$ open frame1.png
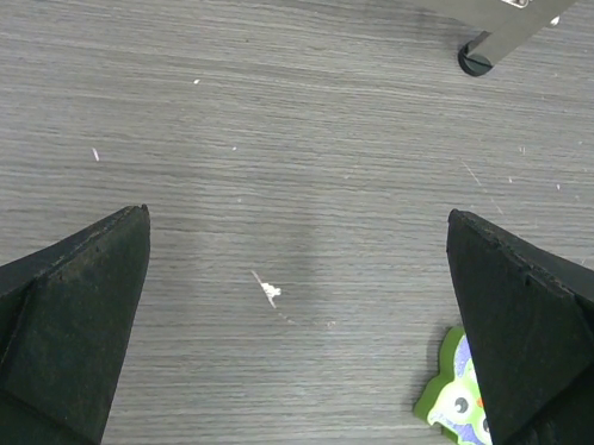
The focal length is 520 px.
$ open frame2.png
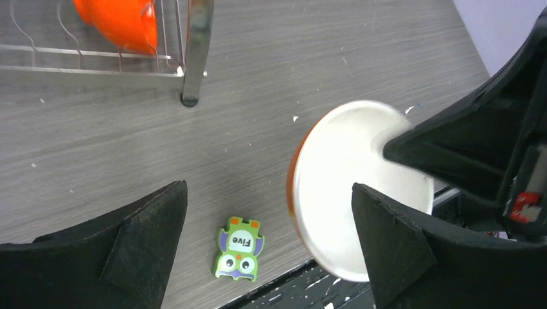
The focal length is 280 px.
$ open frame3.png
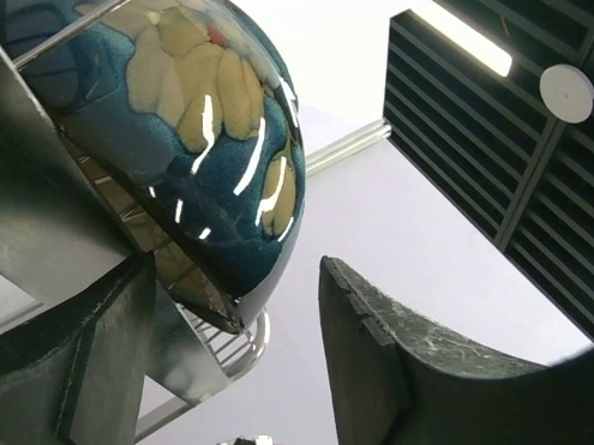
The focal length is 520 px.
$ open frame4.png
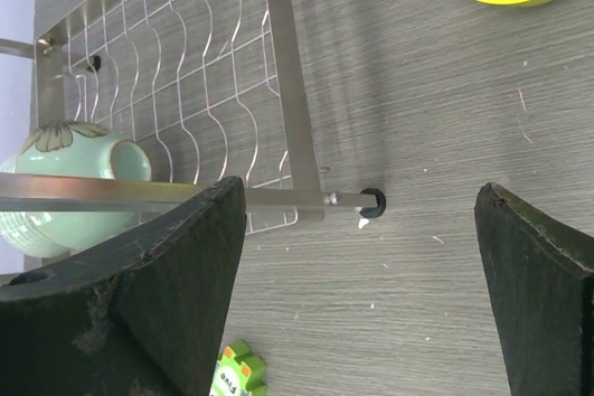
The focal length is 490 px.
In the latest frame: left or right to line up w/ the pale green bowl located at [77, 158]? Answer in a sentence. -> The pale green bowl located at [77, 158] lies to the gripper's left.
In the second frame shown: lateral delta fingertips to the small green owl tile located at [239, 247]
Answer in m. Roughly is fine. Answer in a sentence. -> The lateral move that lines the hand up with the small green owl tile located at [239, 247] is 0.04m left.
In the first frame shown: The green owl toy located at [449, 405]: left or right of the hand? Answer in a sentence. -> To grasp the green owl toy located at [449, 405], the jaws have to slide right.
